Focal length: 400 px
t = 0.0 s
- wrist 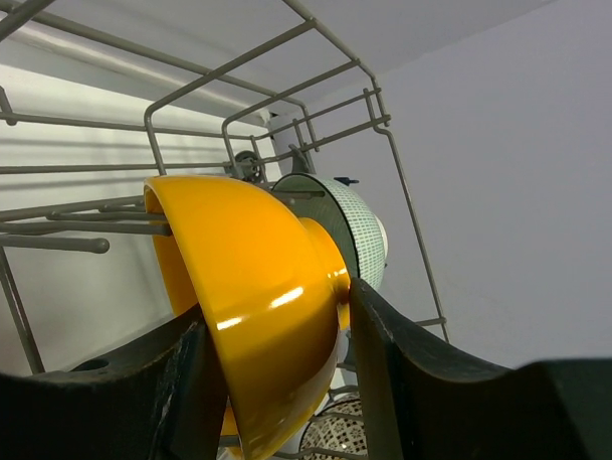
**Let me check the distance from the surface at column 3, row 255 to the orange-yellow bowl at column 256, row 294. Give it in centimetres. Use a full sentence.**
The orange-yellow bowl at column 256, row 294 lies at a distance from the surface at column 3, row 255 of about 13.0 cm.

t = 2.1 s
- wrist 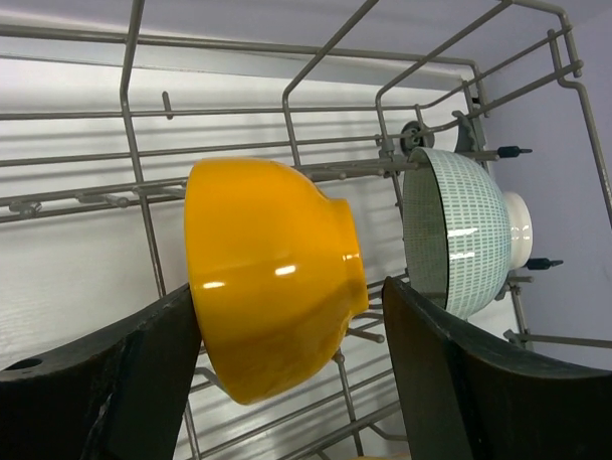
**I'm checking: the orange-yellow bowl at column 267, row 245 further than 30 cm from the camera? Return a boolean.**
false

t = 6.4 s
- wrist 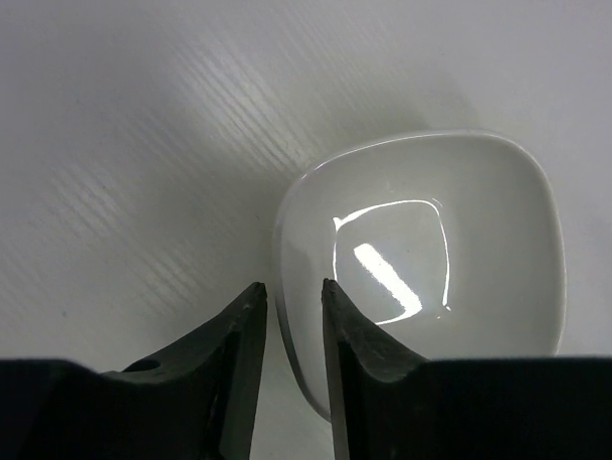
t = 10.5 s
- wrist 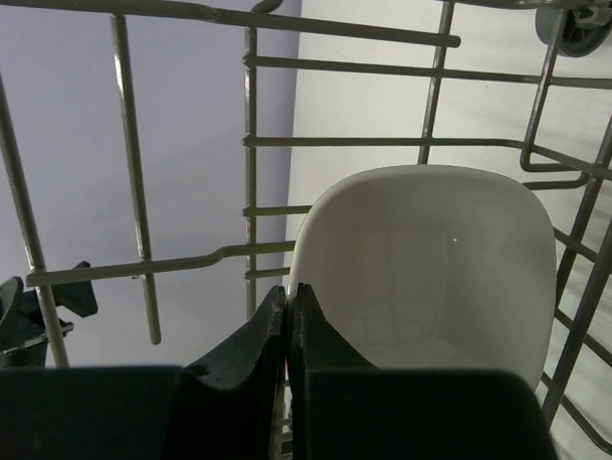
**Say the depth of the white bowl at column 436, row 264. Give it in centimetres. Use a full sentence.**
Measured from the camera, the white bowl at column 436, row 264 is 16.8 cm away.

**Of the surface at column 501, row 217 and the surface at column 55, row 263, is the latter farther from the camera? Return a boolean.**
true

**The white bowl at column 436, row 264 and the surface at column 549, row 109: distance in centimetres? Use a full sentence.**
Going straight from the white bowl at column 436, row 264 to the surface at column 549, row 109 covers 10.7 cm.

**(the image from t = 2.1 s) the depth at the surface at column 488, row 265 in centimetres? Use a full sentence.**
By my estimate, the surface at column 488, row 265 is 21.2 cm from the camera.

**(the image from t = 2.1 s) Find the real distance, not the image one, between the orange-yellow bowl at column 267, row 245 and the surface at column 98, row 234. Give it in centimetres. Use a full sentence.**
Taking depth into account, the orange-yellow bowl at column 267, row 245 and the surface at column 98, row 234 are 14.5 cm apart.

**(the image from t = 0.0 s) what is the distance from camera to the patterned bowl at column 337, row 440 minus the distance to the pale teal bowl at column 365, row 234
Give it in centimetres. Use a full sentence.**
Compared with the pale teal bowl at column 365, row 234, the patterned bowl at column 337, row 440 is farther from the lens by 10.0 cm.

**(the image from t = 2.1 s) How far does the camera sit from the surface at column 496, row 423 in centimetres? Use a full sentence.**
The depth of the surface at column 496, row 423 is 6.0 cm.

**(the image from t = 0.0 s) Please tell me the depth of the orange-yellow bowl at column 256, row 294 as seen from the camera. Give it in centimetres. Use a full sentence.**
The depth of the orange-yellow bowl at column 256, row 294 is 11.3 cm.

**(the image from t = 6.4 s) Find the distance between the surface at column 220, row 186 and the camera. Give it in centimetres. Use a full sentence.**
The range from the camera to the surface at column 220, row 186 is 16.6 cm.

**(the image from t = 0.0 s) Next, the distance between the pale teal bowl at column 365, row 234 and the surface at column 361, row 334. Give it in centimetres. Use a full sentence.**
A string stretched from the pale teal bowl at column 365, row 234 to the surface at column 361, row 334 would measure 13.7 cm.

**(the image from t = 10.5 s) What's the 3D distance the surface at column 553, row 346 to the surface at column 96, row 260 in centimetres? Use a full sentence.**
The vector from the surface at column 553, row 346 to the surface at column 96, row 260 has a length of 73.7 cm.

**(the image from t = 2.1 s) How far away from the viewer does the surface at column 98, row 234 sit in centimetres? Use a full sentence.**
Seen from the camera, the surface at column 98, row 234 lies at a depth of 23.8 cm.

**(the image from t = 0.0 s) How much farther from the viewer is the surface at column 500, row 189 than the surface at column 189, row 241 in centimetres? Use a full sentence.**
The front-to-back separation from the surface at column 189, row 241 back to the surface at column 500, row 189 is 36.5 cm.

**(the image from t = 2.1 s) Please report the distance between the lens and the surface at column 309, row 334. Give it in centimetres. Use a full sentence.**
From where the picture was taken, the surface at column 309, row 334 is about 15.0 cm away.

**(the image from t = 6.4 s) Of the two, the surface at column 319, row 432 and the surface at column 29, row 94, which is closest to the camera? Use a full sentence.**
Between the surface at column 319, row 432 and the surface at column 29, row 94, the lens is nearest to the surface at column 29, row 94.

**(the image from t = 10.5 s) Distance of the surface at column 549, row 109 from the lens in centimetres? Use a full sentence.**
The surface at column 549, row 109 sits 20.1 cm from the camera.

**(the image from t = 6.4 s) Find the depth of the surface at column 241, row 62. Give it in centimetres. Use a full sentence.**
Measured from the camera, the surface at column 241, row 62 is 16.3 cm away.

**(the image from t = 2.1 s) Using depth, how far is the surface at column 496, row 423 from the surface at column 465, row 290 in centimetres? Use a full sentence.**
The segment joining the surface at column 496, row 423 and the surface at column 465, row 290 has a length of 16.2 cm.

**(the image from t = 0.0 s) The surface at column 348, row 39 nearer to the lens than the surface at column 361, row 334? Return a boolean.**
false

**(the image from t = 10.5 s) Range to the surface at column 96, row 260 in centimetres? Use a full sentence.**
From the lens, the surface at column 96, row 260 is about 72.9 cm away.

